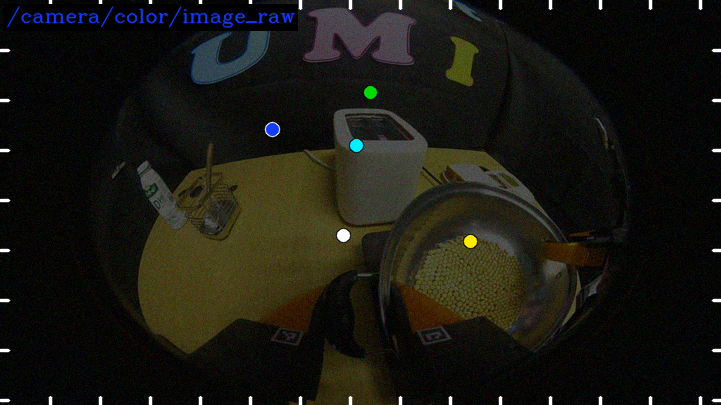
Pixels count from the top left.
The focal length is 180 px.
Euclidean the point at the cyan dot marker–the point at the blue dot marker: 43 centimeters
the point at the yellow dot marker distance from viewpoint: 20 centimeters
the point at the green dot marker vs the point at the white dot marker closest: the point at the white dot marker
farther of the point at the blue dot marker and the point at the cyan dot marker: the point at the blue dot marker
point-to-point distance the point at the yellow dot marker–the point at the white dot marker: 18 centimeters
